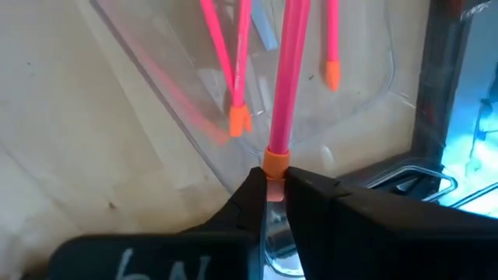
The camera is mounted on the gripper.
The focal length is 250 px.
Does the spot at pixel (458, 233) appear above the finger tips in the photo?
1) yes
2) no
2
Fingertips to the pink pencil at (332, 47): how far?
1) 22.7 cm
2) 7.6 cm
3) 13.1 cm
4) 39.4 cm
3
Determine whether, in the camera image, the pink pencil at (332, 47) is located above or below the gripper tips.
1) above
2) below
1
